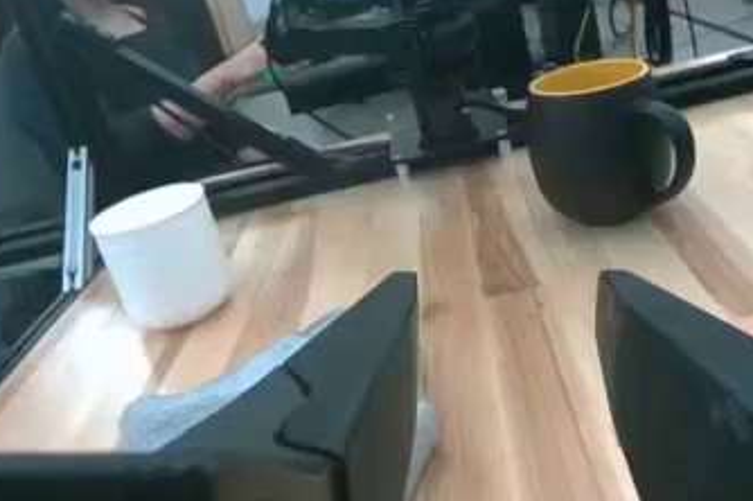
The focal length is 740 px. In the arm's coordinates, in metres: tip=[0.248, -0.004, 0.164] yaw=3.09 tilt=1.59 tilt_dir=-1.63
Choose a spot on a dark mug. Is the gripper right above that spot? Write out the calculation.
Dark mug: pixel (607, 141)
Where the gripper would land: below the image
Gap right in the image ≈ 0.089 m
Gap up in the image ≈ 0.393 m
Image right, in the arm's axes = (cos(yaw), sin(yaw)) = (cos(3.09), sin(3.09)) = (-0.999, 0.052)
Image up, in the arm's axes = (-sin(yaw), cos(yaw)) = (-0.052, -0.999)
Move = gap right × image right + gap up × image up = 0.089 × (-0.999, 0.052) + 0.393 × (-0.052, -0.999) = (-0.109, -0.388) m
Goal = tip + move = (0.248, -0.004) + (-0.109, -0.388) = (0.139, -0.392) m
Length of the move = √((-0.109)² + (-0.388)²) = 0.403 m
Lined up (within 0.02 m)? 0.403 ≥ 0.02, so no
